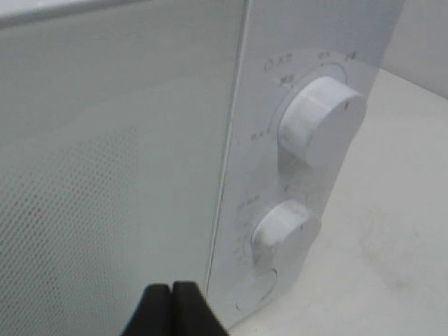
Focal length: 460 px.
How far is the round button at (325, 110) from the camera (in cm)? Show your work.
Real span ≈ 3.3 cm
Endpoints: (300, 158), (341, 83)
Span in pixels = √((341 - 300)² + (158 - 83)²) = 85 px
Depth = focal length · real span / span in pixels = 460 · 3.3 / 85 = 17.9 cm
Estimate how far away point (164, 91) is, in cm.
13.9
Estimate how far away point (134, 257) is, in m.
0.178
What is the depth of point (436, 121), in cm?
52.6
